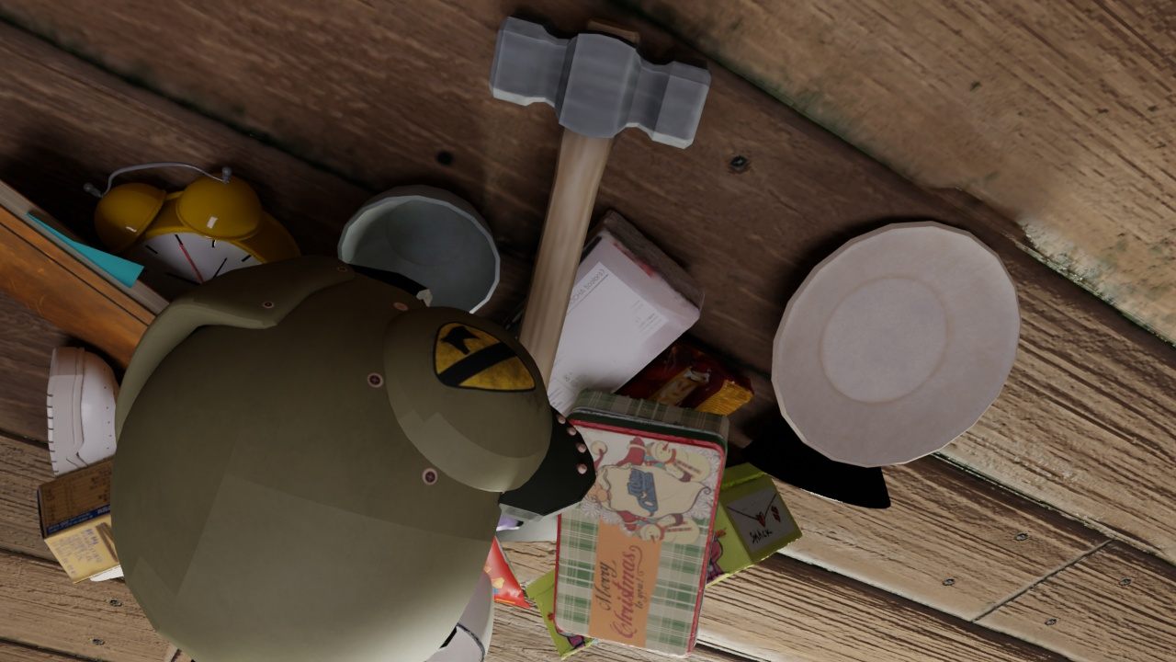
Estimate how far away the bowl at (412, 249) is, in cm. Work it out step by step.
Endpoints: (352, 216), (496, 288)
Real size ~ 10.9 cm
Size in pixels = sqrt((496 - 352)**2 + (288 - 216)**2) = 161 px
Focal length ~ 840 px
Distance = focal length * real size / size in pixels = 840 * 10.9 / 161 = 56.9 cm
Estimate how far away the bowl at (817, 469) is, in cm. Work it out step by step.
Endpoints: (756, 436), (889, 505)
Real size ~ 12.3 cm
Size in pixels = sqrt((889 - 756)**2 + (505 - 436)**2) = 150 px
Distance = focal length * real size / size in pixels = 840 * 12.3 / 150 = 68.9 cm
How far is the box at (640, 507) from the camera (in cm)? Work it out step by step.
Endpoints: (652, 401), (611, 641)
Real size ~ 17.9 cm
Size in pixels = sqrt((652 - 611)**2 + (641 - 401)**2) = 243 px
Distance = focal length * real size / size in pixels = 840 * 17.9 / 243 = 61.9 cm
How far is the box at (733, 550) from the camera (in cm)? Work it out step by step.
Endpoints: (546, 629), (780, 494)
Real size ~ 23.9 cm
Size in pixels = sqrt((780 - 546)**2 + (629 - 494)**2) = 270 px
Distance = focal length * real size / size in pixels = 840 * 23.9 / 270 = 74.4 cm
